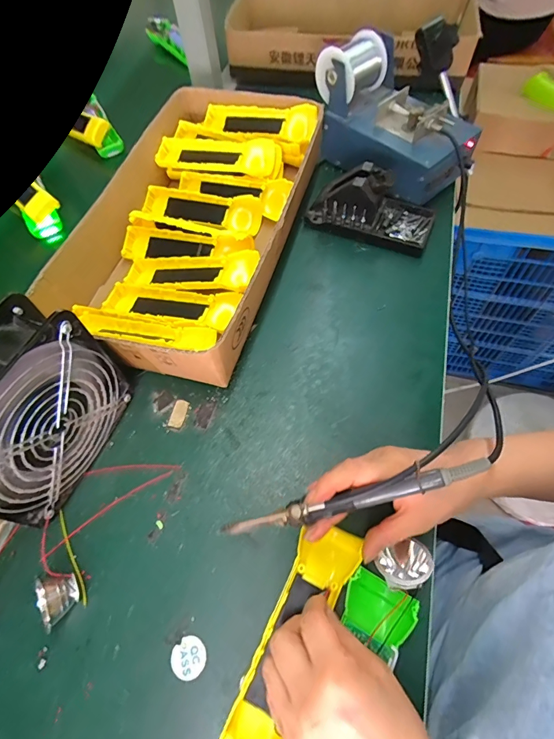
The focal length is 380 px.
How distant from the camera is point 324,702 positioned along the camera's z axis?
8.08 inches

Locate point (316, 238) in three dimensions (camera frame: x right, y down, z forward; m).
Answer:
(0.052, -0.174, 0.509)

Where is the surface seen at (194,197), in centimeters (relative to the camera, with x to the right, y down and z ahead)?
(-11.1, -23.2, 51.5)

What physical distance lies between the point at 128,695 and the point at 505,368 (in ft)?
3.81

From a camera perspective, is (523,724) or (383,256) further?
(383,256)

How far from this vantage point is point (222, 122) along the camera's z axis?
22.37 inches

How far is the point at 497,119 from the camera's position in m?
0.80

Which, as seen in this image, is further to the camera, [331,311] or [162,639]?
[331,311]

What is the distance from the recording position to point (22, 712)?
28.7cm

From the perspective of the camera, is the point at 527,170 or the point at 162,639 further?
the point at 527,170

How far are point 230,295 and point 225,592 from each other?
0.29m

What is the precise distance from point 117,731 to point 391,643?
211mm

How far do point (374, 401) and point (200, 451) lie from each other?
0.18 meters

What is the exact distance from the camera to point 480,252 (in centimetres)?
79.8

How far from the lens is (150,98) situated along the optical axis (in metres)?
0.85

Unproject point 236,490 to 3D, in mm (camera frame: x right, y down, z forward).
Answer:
(-38, 114, 359)

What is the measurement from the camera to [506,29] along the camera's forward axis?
1.21 m

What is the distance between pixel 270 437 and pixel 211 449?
0.194 ft

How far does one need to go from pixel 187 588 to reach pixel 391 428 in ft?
0.78

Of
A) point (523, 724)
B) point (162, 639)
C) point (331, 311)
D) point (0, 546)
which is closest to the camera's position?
point (523, 724)

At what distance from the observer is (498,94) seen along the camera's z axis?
0.76 meters

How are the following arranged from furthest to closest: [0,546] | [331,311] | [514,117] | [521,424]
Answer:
[521,424] → [514,117] → [331,311] → [0,546]

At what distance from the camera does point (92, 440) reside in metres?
0.36
